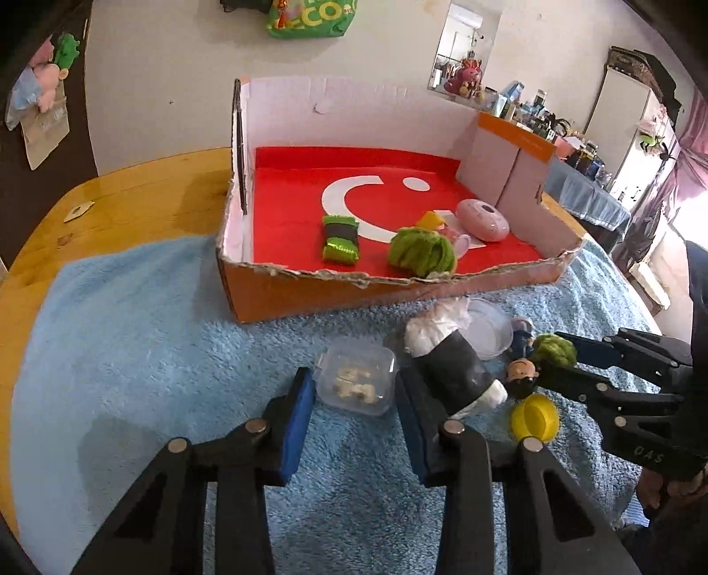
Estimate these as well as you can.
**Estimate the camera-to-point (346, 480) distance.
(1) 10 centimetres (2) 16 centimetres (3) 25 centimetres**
1

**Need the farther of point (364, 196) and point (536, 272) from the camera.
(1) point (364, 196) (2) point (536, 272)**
1

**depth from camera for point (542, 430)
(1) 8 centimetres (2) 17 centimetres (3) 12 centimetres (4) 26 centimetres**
3

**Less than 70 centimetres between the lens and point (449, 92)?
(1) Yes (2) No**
2

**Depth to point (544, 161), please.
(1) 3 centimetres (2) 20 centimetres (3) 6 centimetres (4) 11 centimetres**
2

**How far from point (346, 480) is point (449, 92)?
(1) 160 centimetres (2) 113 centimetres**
1

